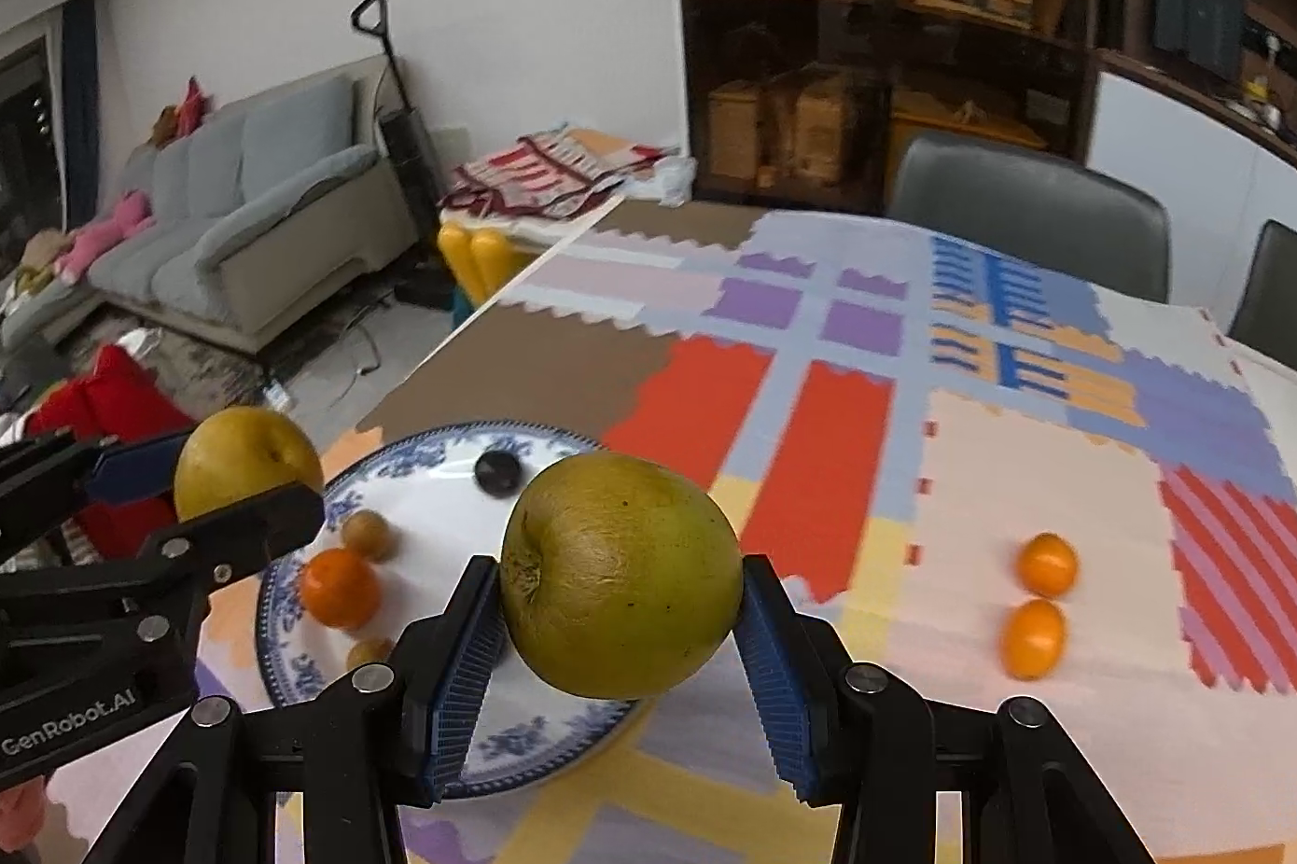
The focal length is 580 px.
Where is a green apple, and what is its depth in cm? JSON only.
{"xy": [621, 569], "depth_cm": 9.0}
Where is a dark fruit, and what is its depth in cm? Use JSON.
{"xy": [497, 472], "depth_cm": 29.6}
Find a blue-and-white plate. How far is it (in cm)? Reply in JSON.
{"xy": [534, 729], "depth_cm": 20.2}
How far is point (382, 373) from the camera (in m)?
1.666
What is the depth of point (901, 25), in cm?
82.5
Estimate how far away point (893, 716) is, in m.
0.061
